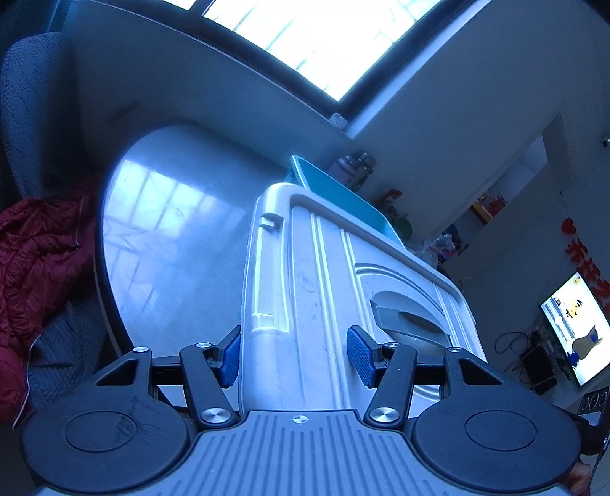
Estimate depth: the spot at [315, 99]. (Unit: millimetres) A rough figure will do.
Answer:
983 millimeters
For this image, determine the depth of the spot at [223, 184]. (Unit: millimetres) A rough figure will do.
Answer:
626 millimeters
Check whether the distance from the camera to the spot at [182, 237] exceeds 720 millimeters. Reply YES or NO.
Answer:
NO
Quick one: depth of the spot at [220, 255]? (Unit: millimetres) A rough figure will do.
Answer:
452 millimeters
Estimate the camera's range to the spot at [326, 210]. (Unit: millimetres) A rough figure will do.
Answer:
228 millimeters
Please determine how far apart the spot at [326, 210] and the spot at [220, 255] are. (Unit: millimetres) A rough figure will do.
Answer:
272 millimeters
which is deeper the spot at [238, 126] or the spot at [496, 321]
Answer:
the spot at [496, 321]
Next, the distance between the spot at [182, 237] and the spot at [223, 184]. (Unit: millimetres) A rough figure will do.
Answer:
250 millimeters
